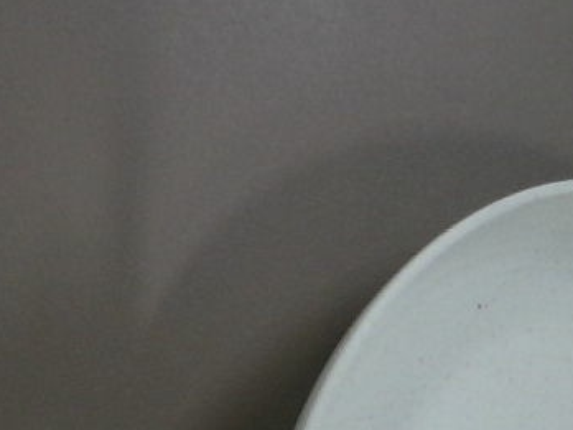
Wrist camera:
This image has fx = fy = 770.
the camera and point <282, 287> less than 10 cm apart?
No.
